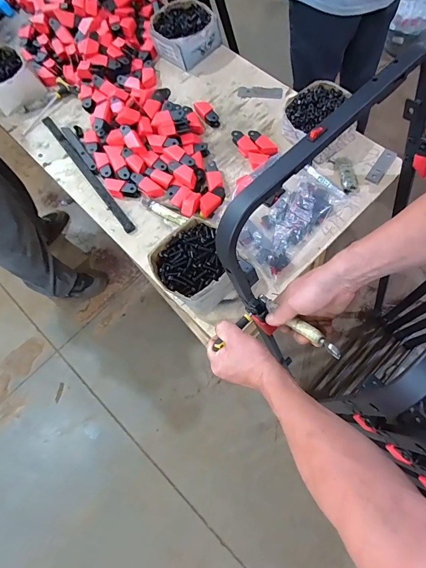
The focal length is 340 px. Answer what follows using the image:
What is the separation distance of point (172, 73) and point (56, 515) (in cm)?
150.6

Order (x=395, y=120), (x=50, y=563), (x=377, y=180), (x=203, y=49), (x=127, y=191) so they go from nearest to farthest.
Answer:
(x=377, y=180) < (x=127, y=191) < (x=203, y=49) < (x=50, y=563) < (x=395, y=120)

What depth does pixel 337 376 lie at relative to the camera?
4.130 feet

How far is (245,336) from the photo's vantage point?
0.519 m

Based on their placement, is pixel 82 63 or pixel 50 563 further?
pixel 50 563

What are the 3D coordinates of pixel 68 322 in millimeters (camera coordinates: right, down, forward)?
(-582, 168, 1570)

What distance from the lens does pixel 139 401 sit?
4.585 feet

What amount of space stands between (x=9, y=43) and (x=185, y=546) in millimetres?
1689

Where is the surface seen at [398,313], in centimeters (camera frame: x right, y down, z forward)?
(74.4, 11.9, 123.5)

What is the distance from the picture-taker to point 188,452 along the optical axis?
130.0 cm

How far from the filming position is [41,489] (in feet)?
4.448

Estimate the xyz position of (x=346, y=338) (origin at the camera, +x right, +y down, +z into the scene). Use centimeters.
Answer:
(55.2, 22.2, 129.5)

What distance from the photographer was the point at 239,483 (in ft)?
4.050

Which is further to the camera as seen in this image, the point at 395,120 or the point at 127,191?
the point at 395,120

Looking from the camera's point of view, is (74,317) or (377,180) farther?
(74,317)

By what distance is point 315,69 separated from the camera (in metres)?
1.173

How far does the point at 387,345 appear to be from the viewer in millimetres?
1262

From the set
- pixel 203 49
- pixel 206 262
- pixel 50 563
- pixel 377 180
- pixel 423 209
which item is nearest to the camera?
pixel 423 209

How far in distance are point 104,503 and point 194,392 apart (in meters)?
0.479

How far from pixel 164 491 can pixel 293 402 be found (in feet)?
3.472

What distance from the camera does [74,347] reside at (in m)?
1.533

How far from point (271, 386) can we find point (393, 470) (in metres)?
0.177

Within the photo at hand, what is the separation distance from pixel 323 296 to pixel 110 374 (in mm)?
1207
